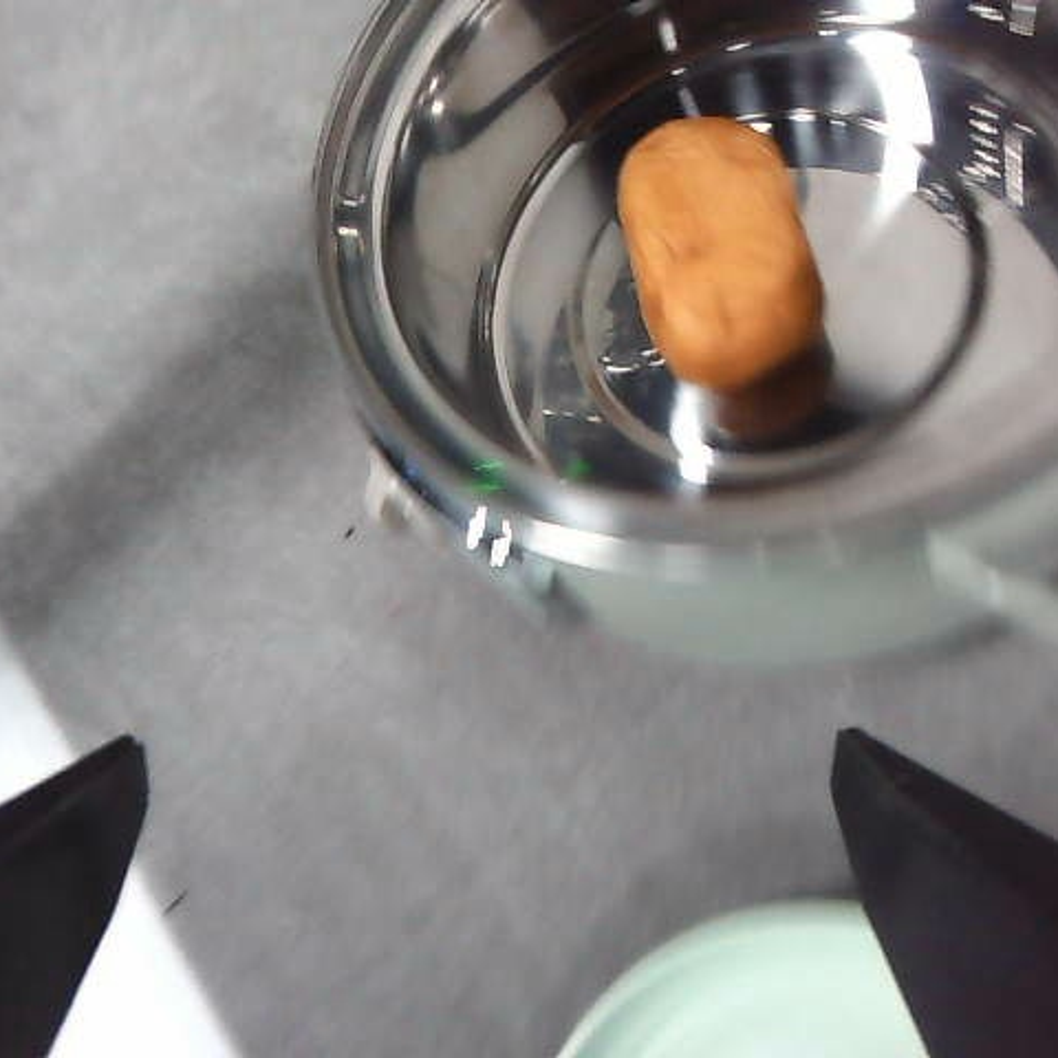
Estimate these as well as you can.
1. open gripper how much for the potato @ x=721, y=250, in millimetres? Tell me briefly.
A grasp on the potato @ x=721, y=250 requires a jaw opening of about 48 millimetres.
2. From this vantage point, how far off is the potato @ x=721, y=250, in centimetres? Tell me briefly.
The distance between the lens and the potato @ x=721, y=250 is 28.0 centimetres.
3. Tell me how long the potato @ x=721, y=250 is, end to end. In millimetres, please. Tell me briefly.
The maximum extent of the potato @ x=721, y=250 is roughly 84 millimetres.
